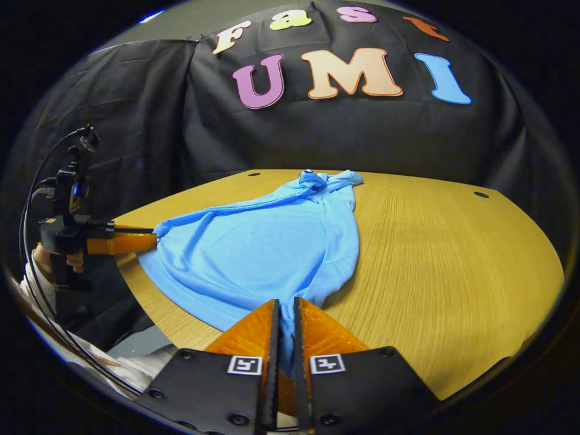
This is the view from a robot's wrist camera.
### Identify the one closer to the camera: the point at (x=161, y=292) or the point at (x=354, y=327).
the point at (x=354, y=327)

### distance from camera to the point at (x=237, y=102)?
74.7 cm

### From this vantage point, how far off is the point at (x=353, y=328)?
12.2 cm

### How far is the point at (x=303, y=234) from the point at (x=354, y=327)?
16.6 cm

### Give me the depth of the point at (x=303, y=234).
26.9 cm

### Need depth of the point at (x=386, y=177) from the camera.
59.2 cm

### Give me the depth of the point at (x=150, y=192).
75.6 cm

